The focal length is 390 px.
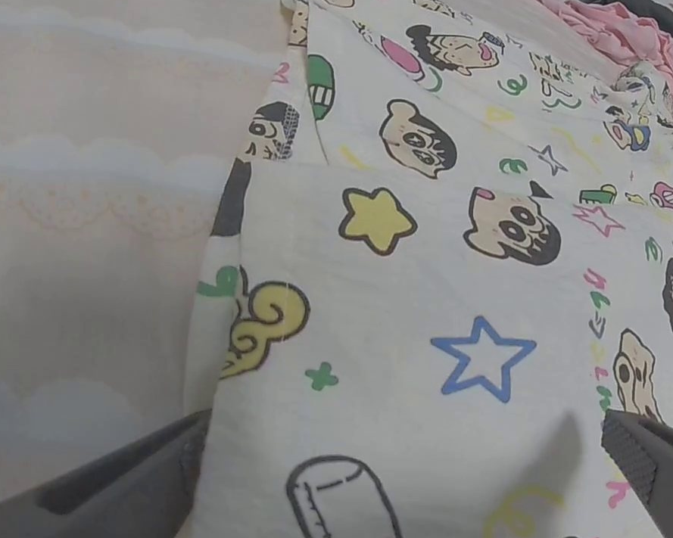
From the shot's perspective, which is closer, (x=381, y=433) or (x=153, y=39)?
(x=381, y=433)

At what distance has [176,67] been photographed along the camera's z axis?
14.7 cm

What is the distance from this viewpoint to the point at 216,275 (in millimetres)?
108

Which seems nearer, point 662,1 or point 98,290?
point 98,290

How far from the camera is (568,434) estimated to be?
3.68 inches

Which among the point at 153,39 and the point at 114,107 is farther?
the point at 153,39

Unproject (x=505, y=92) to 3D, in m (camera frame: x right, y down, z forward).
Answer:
(0.104, -0.111, 0.216)

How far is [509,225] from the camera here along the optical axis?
12.5 centimetres

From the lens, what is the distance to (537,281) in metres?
0.114

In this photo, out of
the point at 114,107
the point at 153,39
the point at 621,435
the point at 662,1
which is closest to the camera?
the point at 621,435

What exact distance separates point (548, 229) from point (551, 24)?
0.481 metres

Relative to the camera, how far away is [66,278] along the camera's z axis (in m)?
0.095

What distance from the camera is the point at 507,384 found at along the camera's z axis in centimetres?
9.6

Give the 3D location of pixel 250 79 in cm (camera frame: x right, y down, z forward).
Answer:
(-3.8, -7.8, 15.5)

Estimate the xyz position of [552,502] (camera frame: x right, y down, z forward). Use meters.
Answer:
(0.053, 0.064, 0.086)

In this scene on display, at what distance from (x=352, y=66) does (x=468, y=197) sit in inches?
3.76

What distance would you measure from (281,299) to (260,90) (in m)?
0.096

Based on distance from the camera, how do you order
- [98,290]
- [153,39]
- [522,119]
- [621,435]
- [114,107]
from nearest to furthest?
[621,435] < [98,290] < [114,107] < [153,39] < [522,119]

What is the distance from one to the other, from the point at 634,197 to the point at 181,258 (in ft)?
0.894

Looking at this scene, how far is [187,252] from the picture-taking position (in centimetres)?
10.9

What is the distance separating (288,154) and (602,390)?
0.132 meters

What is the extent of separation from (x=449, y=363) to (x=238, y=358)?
0.052m

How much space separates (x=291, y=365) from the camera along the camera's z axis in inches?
3.67
